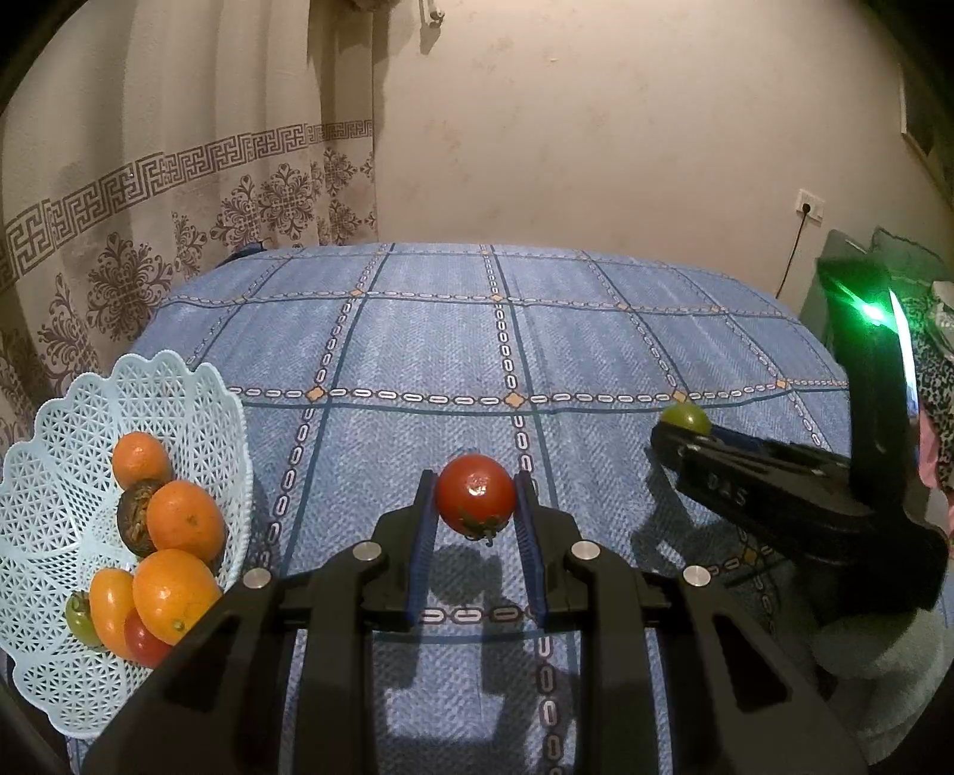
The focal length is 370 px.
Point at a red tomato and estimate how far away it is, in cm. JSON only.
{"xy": [476, 493], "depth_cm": 10.6}
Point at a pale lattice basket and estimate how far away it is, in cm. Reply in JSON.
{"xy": [197, 406], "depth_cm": 15.8}
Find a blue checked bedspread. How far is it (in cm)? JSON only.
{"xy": [418, 334], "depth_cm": 27.0}
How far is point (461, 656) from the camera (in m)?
0.118
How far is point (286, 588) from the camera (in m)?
0.069
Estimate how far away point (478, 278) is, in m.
0.356
